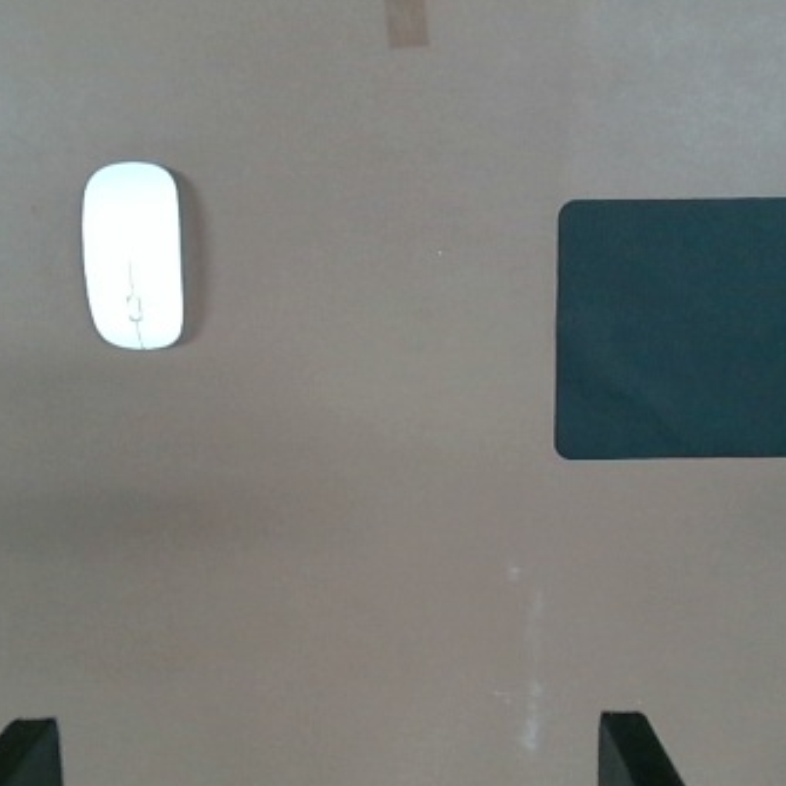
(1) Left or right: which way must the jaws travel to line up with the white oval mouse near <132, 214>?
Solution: Left, that's it.
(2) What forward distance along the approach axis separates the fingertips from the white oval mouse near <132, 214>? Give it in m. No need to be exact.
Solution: Around 0.40 m forward.
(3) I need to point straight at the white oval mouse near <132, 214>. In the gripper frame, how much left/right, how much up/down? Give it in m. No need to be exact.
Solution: Move the gripper 0.15 m left and 0.13 m up.
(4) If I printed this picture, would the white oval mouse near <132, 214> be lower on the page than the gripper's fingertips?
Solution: No.
